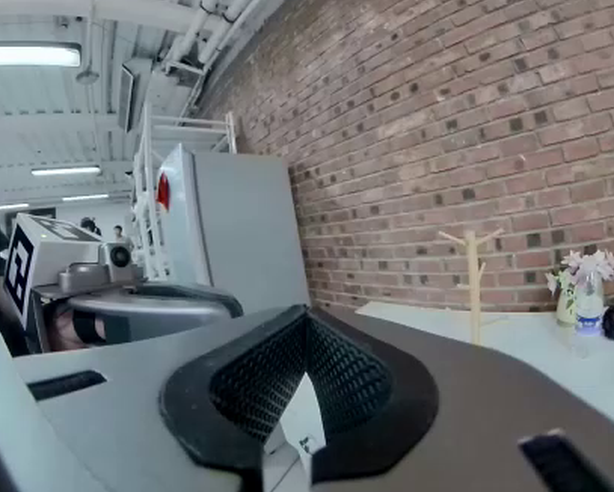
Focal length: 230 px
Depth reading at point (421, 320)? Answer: I'd say 76.7 centimeters.
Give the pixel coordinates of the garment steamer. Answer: I can't tell, because I don't see any garment steamer.
